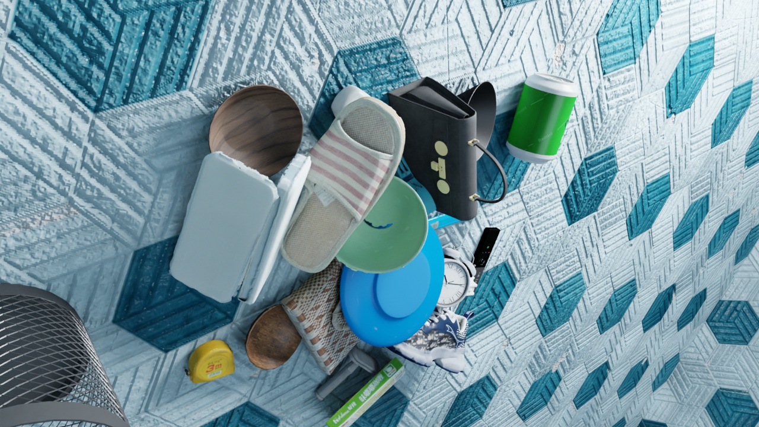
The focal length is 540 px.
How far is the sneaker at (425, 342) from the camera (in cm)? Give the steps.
Edge pixels: (387, 347), (465, 347)
Real size across the view ≈ 14.6 cm
Size in pixels = 465 − 387 = 78 px
Distance = focal length × real size ÷ size in pixels = 540 × 14.6 ÷ 78 = 101.1 cm
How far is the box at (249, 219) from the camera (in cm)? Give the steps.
Edge pixels: (298, 153), (244, 301)
Real size across the view ≈ 19.7 cm
Size in pixels = √((298 − 244)² + (301 − 153)²) = 158 px
Distance = focal length × real size ÷ size in pixels = 540 × 19.7 ÷ 158 = 67.3 cm
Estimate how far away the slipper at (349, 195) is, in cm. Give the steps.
Edge pixels: (392, 108), (284, 259)
Real size across the view ≈ 24.4 cm
Size in pixels = √((392 − 284)² + (259 − 108)²) = 186 px
Distance = focal length × real size ÷ size in pixels = 540 × 24.4 ÷ 186 = 70.8 cm
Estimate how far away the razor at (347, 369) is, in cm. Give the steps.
Edge pixels: (363, 350), (319, 400)
Real size across the view ≈ 11.8 cm
Size in pixels = √((363 − 319)² + (400 − 350)²) = 67 px
Distance = focal length × real size ÷ size in pixels = 540 × 11.8 ÷ 67 = 95.1 cm
